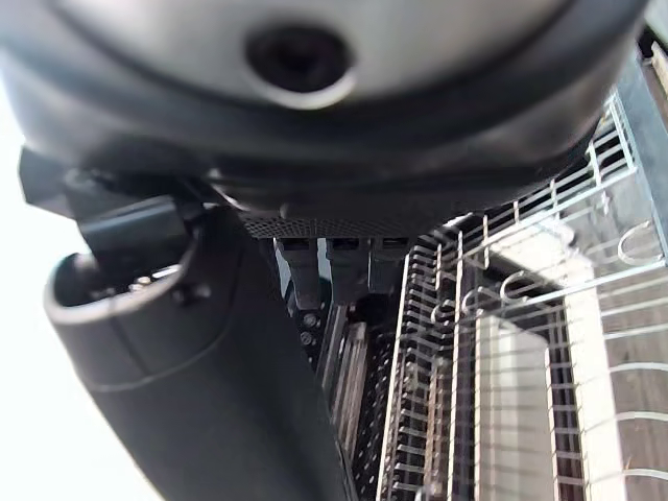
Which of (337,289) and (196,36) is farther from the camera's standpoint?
(337,289)

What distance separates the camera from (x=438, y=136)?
48 mm

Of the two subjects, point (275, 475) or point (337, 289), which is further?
point (337, 289)

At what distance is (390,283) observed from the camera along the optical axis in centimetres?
15.2

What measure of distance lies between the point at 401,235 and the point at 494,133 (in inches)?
1.70

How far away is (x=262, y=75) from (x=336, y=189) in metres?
0.022

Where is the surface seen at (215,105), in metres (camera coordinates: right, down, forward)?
(-0.017, -0.022, 0.045)

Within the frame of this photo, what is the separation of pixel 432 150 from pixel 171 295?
0.048m

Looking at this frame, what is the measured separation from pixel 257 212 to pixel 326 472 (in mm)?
71

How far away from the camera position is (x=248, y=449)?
65 millimetres

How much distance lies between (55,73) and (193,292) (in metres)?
0.035

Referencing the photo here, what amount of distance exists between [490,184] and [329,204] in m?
0.031

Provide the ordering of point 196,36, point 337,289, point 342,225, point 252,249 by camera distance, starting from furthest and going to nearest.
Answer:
point 337,289 > point 342,225 > point 252,249 > point 196,36

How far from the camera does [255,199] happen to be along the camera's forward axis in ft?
0.198

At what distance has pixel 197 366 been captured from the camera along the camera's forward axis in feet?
0.177

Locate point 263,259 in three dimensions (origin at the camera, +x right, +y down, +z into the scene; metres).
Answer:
(-0.015, -0.001, 0.066)

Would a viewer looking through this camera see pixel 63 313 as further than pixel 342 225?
No

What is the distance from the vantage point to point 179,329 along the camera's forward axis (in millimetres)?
51

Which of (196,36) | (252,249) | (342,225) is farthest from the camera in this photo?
(342,225)

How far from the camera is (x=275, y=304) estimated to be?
6.7 cm

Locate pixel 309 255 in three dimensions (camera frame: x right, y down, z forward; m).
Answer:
(-0.010, -0.003, 0.139)

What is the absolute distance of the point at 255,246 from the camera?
6.5cm

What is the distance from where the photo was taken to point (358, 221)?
77 mm
